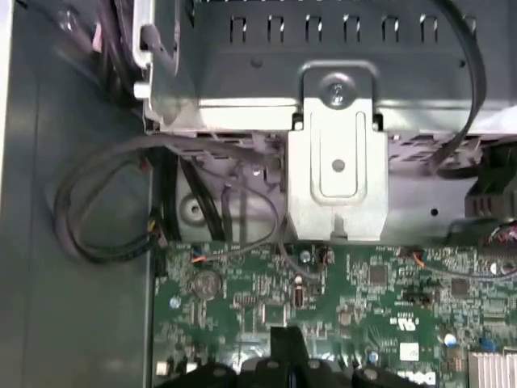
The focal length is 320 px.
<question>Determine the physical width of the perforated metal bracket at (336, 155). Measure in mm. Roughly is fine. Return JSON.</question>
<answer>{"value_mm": 48}</answer>
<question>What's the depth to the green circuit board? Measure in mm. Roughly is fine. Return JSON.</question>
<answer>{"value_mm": 227}</answer>
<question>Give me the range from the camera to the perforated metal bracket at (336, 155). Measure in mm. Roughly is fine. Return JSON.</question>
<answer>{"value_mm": 153}</answer>
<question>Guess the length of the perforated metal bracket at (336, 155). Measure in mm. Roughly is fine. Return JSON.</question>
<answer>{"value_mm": 82}</answer>
